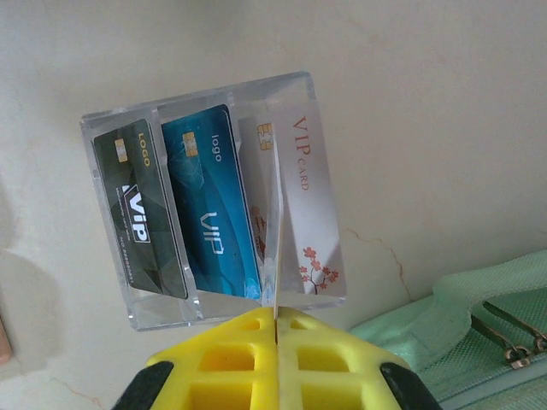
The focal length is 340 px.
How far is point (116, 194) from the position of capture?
0.574 feet

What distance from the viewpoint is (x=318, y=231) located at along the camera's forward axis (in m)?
0.139

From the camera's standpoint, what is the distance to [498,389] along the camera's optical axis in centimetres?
14.1

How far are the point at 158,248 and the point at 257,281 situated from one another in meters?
0.052

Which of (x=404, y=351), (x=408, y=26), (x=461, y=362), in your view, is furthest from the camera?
(x=408, y=26)

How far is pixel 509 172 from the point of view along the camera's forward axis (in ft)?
0.712

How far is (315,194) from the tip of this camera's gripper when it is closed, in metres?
0.063

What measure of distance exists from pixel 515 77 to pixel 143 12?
0.743 feet

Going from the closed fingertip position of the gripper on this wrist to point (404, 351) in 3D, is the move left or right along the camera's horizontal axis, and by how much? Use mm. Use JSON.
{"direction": "right", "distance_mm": 68}

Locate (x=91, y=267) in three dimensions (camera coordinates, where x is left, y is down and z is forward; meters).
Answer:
(0.105, 0.037, 0.195)

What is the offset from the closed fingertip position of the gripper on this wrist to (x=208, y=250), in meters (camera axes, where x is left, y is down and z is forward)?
(0.032, -0.011, 0.070)

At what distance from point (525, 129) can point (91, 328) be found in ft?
0.979

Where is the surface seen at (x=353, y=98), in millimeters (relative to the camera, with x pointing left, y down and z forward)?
(-49, -63, 199)

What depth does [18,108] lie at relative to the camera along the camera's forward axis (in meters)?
0.180

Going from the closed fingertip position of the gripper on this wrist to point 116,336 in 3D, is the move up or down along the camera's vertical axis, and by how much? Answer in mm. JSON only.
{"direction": "down", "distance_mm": 46}

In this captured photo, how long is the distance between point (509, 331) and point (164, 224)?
6.72 inches

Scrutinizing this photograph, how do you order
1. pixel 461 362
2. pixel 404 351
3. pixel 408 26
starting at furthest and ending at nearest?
1. pixel 408 26
2. pixel 404 351
3. pixel 461 362

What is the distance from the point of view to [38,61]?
0.178m

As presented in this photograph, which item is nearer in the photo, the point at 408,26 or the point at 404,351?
the point at 404,351

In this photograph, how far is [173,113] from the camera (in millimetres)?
154

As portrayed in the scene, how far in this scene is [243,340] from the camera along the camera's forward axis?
0.072 m

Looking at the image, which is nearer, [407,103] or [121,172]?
[121,172]

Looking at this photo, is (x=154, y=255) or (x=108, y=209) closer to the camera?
(x=154, y=255)

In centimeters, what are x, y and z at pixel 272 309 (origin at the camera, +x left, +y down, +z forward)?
(0.0, 2.7, 8.8)

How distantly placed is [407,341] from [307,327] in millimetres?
129

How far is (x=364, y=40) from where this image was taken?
0.196m

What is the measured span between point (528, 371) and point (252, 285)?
0.122m
